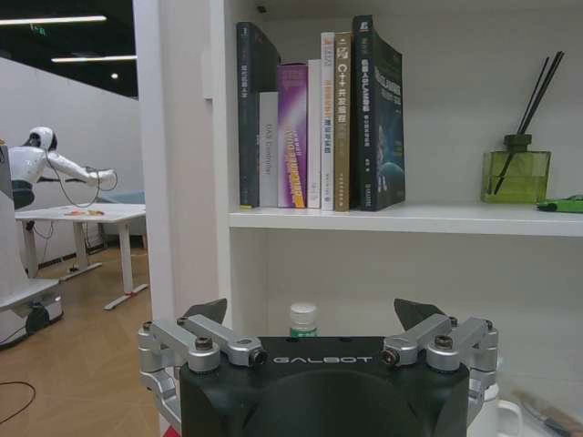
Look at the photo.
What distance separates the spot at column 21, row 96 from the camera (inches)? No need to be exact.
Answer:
About 142 inches.
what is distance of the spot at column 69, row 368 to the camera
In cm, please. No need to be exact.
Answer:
It's roughly 202 centimetres from the lens.
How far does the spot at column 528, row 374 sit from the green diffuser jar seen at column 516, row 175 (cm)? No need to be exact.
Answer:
It's about 39 centimetres.
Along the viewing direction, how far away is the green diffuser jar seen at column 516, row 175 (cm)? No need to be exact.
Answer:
Estimated at 60 centimetres.
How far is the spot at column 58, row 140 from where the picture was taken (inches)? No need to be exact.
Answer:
Approximately 157 inches.
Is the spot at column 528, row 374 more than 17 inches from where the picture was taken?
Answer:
yep
